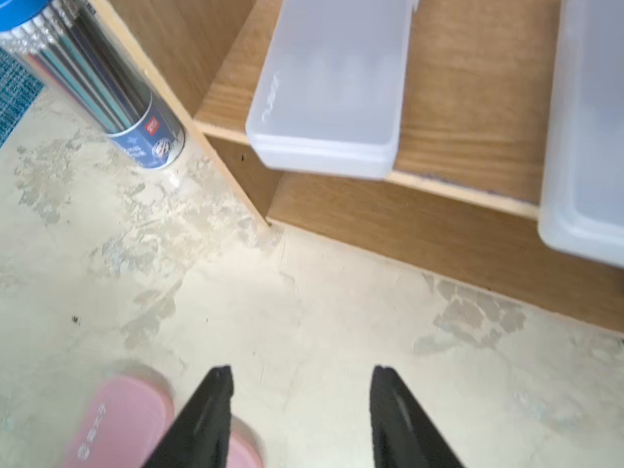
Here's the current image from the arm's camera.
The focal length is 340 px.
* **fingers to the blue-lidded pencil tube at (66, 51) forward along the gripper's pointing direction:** 22.3 centimetres.
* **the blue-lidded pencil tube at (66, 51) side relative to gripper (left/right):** Left.
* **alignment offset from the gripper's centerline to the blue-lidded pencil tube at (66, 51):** 18.6 centimetres to the left, 6.3 centimetres up.
